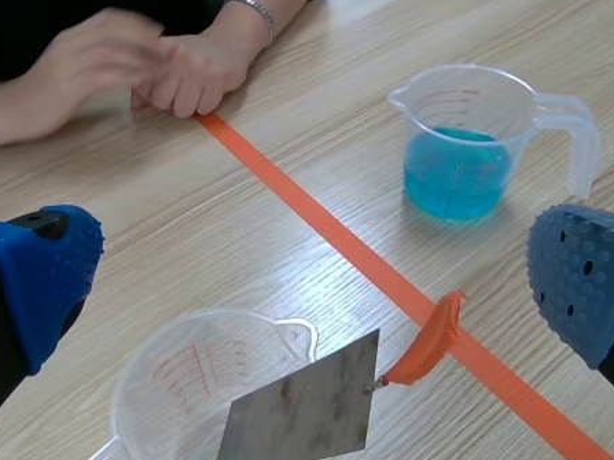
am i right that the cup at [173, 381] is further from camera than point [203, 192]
No.

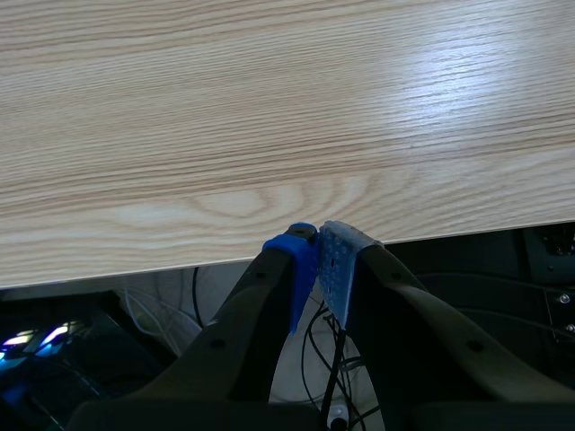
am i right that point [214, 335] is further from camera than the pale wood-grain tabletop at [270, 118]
No.

